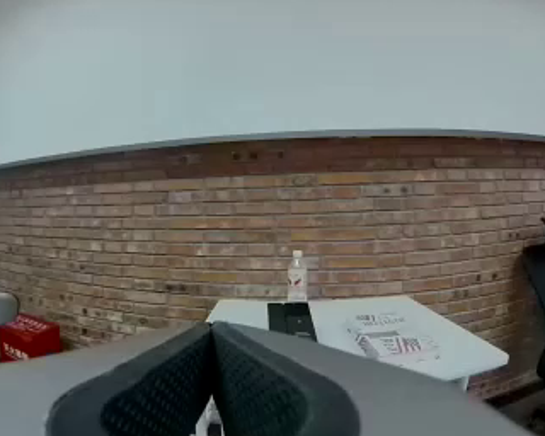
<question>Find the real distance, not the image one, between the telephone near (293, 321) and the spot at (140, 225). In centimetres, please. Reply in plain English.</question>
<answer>approx 83.0 cm</answer>
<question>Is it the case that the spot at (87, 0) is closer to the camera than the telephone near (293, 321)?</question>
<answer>no</answer>
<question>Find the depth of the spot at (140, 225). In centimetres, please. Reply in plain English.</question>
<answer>About 110.7 cm from the camera.</answer>
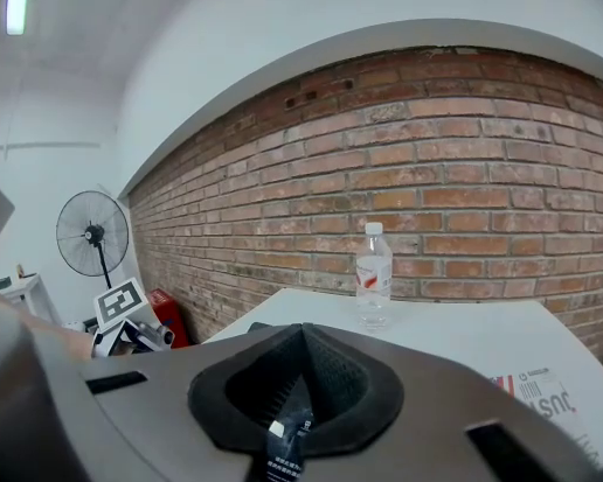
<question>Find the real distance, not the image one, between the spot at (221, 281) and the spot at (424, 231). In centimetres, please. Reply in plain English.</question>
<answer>approx 85.7 cm</answer>
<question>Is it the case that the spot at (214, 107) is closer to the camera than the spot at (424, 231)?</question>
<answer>no</answer>
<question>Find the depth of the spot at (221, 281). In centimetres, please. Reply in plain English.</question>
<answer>About 82.1 cm from the camera.</answer>
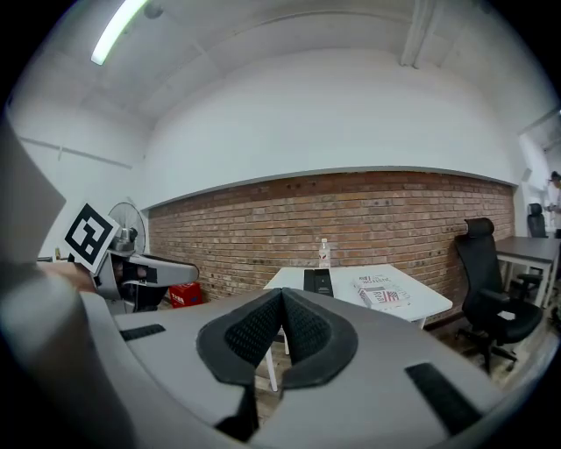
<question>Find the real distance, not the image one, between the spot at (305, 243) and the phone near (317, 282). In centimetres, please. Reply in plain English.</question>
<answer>approx 45.3 cm</answer>
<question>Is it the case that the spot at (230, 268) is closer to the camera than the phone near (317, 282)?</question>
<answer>no</answer>
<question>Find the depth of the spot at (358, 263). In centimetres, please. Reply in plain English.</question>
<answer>About 86.4 cm from the camera.</answer>
